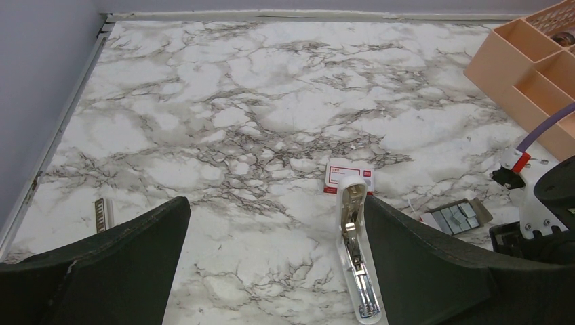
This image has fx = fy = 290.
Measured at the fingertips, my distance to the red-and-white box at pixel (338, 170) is two hundred seventy-eight millimetres.
